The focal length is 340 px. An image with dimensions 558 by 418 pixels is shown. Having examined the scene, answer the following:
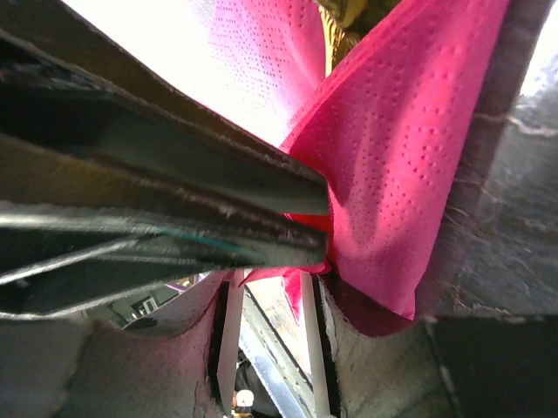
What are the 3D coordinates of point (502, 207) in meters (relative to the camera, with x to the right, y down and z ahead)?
(0.039, 0.000, 0.059)

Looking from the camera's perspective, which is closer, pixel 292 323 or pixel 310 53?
pixel 310 53

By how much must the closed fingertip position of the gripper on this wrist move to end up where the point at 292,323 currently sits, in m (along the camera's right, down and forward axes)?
(0.013, 0.062, 0.100)

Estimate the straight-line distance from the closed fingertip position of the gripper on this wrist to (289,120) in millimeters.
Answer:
66

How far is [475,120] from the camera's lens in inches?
2.21

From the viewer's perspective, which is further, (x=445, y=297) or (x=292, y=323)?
(x=292, y=323)

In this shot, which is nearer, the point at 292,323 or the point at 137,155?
the point at 137,155

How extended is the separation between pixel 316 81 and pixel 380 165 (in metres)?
0.028

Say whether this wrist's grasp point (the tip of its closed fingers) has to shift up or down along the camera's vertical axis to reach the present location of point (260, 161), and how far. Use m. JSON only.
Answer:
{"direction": "up", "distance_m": 0.031}

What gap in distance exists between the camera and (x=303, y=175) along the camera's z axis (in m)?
0.077

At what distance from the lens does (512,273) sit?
6.4 centimetres

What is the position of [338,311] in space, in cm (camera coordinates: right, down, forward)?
(1.5, 2.4, 8.1)

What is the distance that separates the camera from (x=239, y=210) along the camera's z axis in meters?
0.061

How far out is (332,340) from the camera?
0.251 feet

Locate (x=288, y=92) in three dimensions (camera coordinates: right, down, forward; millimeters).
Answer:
(3, -34, 98)

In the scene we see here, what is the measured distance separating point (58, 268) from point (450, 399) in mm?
87

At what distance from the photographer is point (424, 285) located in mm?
90

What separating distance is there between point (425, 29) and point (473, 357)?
43 mm

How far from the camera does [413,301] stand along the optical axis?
0.089 meters

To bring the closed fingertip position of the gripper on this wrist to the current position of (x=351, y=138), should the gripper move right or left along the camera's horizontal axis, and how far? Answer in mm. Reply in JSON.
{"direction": "right", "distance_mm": 17}

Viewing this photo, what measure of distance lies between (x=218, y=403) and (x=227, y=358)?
0.015 m

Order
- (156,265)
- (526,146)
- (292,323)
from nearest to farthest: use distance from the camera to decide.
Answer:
1. (526,146)
2. (156,265)
3. (292,323)

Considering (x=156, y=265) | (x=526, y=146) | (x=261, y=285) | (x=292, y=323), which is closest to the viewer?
(x=526, y=146)

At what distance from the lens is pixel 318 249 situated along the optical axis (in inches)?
2.75

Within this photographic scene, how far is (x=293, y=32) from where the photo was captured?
0.081 m

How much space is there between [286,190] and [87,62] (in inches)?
1.76
